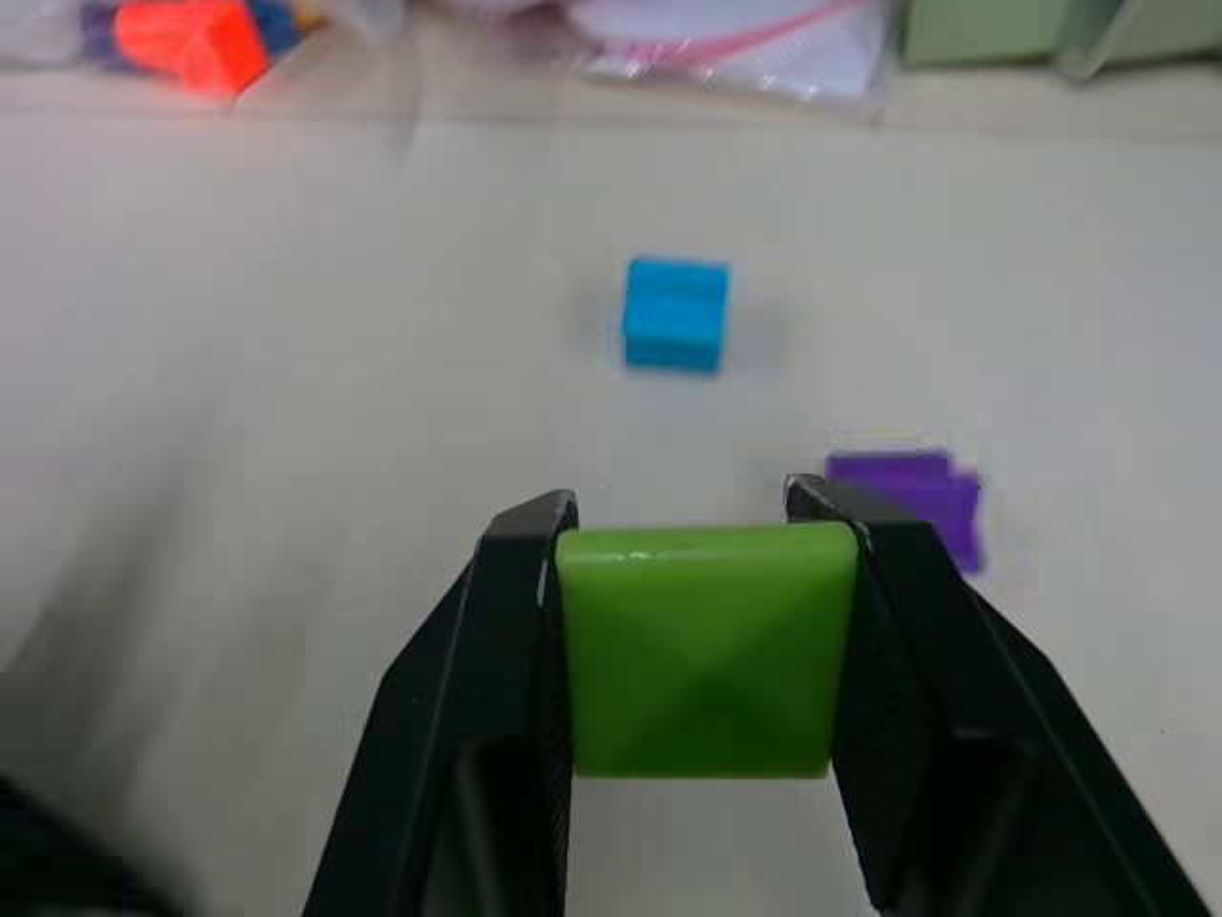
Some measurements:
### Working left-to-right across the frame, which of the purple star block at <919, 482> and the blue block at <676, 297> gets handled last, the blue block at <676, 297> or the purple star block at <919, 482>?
The purple star block.

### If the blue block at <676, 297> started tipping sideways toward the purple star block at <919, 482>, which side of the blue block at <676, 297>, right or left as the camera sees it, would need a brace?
Right.

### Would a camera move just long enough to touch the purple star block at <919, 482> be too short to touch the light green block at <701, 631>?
No.

